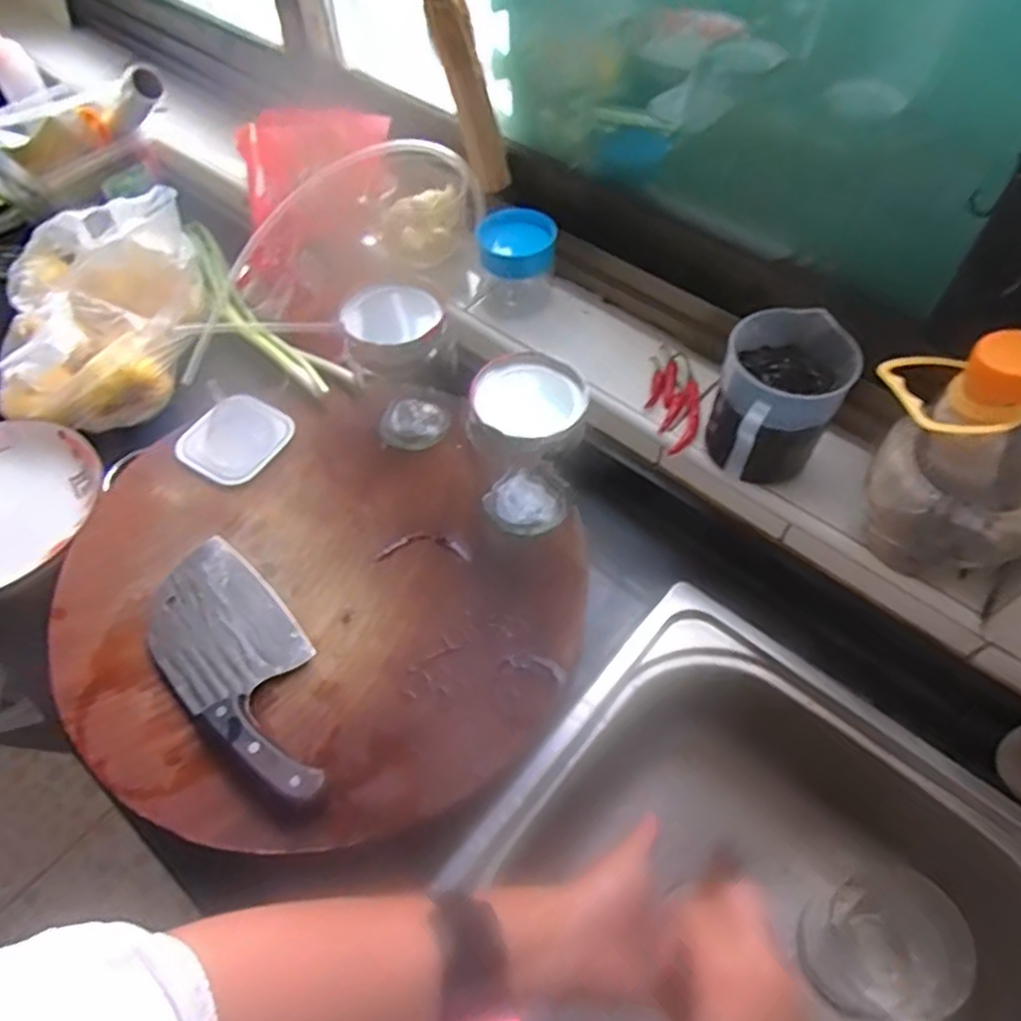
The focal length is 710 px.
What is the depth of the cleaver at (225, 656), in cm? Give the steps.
Opposite edges: (157, 587), (324, 794)
Real size ≈ 20.5 cm
Apparent size = √((324 - 157)² + (794 - 587)²) = 266 px
Distance from the camera = focal length × real size / apparent size = 710 × 20.5 / 266 = 54.7 cm
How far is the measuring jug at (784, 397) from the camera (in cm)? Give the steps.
Opposite edges: (782, 308), (782, 483)
Real size ≈ 14.1 cm
Apparent size = 483 - 308 = 175 px
Distance from the camera = focal length × real size / apparent size = 710 × 14.1 / 175 = 57.2 cm
